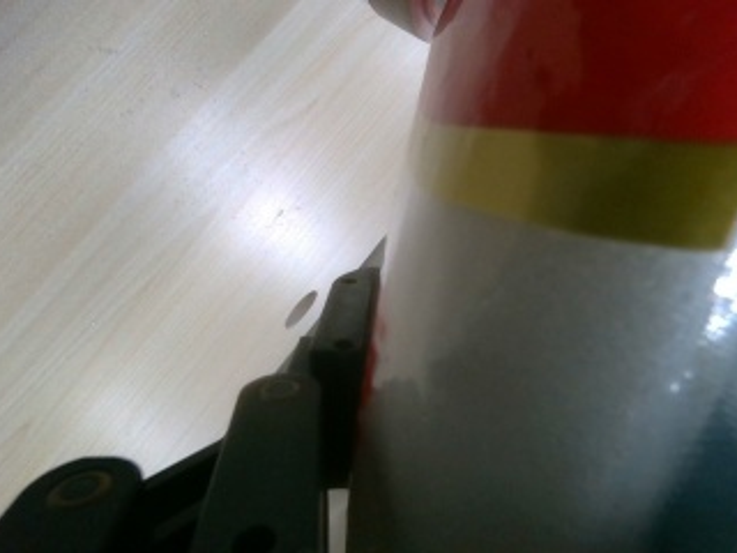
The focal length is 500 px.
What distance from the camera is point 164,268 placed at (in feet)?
0.934

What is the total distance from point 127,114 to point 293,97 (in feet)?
0.353

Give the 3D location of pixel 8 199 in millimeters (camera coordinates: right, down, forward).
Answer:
(-123, -27, 179)

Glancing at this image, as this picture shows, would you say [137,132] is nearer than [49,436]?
Yes

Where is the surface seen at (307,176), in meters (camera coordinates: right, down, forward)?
(-0.043, -0.072, 0.362)

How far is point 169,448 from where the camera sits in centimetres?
47.6

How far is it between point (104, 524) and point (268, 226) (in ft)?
1.020

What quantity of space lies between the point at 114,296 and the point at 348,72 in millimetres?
190

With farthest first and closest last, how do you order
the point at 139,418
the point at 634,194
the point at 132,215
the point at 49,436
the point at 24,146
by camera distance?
the point at 139,418
the point at 49,436
the point at 132,215
the point at 24,146
the point at 634,194

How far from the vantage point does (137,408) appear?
1.215 ft

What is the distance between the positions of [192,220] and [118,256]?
1.77 inches

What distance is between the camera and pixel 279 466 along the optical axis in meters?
0.061

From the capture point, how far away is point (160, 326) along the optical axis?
0.321m

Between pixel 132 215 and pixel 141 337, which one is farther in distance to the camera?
pixel 141 337

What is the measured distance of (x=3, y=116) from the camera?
0.524ft

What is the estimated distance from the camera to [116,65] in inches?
7.07

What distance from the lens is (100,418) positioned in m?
0.332

